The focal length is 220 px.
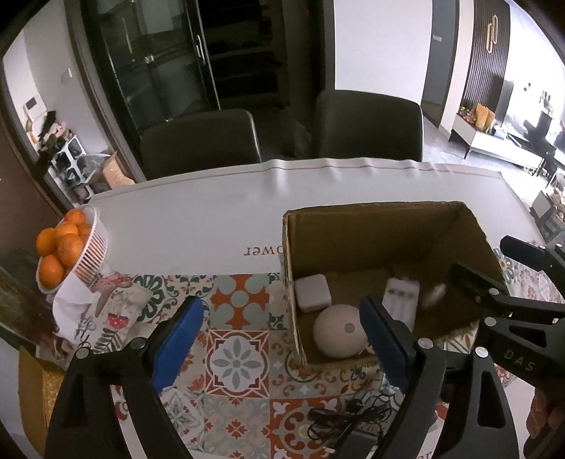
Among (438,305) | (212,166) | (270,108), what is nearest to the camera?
(438,305)

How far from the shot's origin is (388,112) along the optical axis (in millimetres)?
583

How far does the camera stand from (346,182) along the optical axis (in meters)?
0.469

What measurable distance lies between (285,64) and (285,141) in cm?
59.2

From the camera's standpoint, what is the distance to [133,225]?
44.5 cm

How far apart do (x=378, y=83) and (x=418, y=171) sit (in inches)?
36.30

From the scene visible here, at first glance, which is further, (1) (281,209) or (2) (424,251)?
(1) (281,209)

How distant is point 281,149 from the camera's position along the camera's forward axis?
167.1cm

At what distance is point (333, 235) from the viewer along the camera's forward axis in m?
0.246

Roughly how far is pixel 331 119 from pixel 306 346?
2.029 feet

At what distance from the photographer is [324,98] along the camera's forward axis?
1.914 ft

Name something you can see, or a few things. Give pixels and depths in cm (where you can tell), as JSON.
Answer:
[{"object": "round pink night light", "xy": [338, 335], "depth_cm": 23.5}, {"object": "open cardboard box", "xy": [374, 207], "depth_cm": 21.7}, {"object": "white square case", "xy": [312, 292], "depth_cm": 28.0}, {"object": "black tangled cable", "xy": [352, 419]}, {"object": "patterned mat", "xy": [240, 347], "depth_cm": 27.7}, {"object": "white-covered table", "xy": [212, 210], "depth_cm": 44.6}]

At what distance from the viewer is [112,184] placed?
130.1 centimetres

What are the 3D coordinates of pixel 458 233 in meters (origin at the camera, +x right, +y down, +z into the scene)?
(0.234, 0.002, 0.228)

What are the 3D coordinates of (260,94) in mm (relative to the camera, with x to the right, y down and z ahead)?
(-247, -1523, 2149)

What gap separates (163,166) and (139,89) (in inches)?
42.54

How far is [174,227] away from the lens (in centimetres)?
42.7

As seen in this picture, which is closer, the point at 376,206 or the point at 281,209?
the point at 376,206
